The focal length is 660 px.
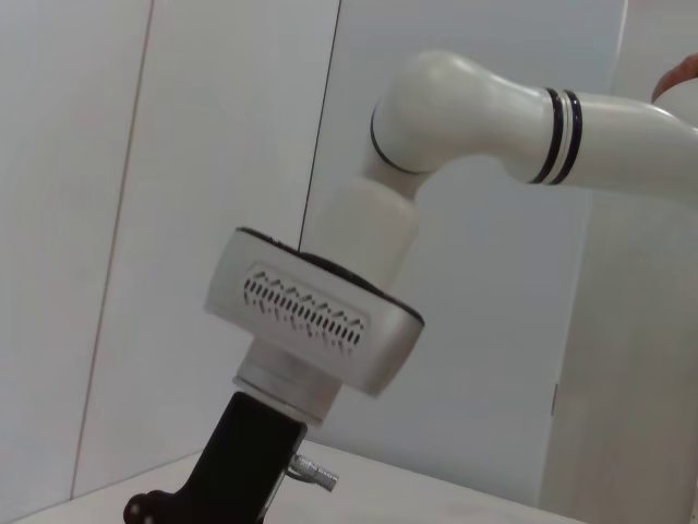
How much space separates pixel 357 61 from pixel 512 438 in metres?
0.575

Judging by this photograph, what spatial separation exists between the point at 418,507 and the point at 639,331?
1198mm

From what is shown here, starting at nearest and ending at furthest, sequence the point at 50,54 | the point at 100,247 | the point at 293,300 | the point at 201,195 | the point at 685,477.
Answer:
the point at 293,300
the point at 50,54
the point at 100,247
the point at 201,195
the point at 685,477

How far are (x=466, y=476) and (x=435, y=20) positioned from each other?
63.5 cm

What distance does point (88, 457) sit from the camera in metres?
0.632

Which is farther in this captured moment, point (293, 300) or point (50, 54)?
point (50, 54)

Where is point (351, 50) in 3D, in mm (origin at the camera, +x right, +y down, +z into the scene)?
(15, -313, 976)

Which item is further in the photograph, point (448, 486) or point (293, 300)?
point (448, 486)

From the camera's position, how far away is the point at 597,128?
43.1cm

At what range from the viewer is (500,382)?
0.910 meters

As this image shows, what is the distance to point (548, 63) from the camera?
0.908 m

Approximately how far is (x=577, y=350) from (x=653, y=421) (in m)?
0.254

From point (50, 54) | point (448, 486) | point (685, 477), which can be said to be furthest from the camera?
point (685, 477)

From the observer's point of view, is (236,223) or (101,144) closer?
(101,144)

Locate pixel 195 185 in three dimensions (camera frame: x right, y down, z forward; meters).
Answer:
(-0.158, -0.087, 0.720)

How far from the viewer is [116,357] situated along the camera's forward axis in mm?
644

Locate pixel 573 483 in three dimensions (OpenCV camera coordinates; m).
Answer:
(0.605, 0.570, 1.753)

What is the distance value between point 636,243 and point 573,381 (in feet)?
1.303

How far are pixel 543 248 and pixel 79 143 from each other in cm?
60.8

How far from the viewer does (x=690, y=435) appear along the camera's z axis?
1707 mm

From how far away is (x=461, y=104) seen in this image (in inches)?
16.09

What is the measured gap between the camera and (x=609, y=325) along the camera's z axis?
69.27 inches

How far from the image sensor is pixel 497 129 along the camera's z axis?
1.375ft
